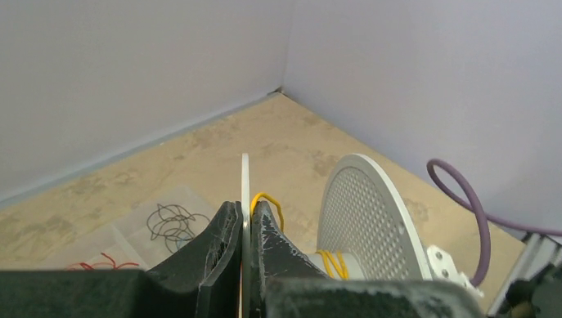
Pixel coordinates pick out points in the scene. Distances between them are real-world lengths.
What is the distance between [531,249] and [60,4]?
96.6 cm

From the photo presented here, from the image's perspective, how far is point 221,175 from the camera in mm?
769

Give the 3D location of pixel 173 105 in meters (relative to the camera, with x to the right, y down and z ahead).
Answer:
(-0.261, -0.130, 0.836)

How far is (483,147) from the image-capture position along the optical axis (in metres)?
0.743

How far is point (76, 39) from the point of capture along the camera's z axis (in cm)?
60.0

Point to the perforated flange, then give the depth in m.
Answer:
(365, 212), 0.177 m

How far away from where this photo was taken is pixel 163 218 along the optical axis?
2.076 feet

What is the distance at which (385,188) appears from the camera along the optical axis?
0.156 meters

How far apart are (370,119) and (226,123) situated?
374 millimetres

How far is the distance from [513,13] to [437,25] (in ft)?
0.430

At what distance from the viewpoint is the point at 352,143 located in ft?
2.999

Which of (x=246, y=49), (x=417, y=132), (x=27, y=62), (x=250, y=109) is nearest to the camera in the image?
(x=27, y=62)

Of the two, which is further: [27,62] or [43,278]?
[27,62]

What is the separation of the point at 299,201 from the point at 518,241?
44.5 cm

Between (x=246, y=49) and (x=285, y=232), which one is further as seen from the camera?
(x=246, y=49)

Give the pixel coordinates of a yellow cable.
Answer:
(335,262)

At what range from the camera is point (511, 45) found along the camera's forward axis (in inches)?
25.02

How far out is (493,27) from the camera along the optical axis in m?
0.644

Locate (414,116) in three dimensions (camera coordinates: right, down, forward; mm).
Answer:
(310, -99, 828)
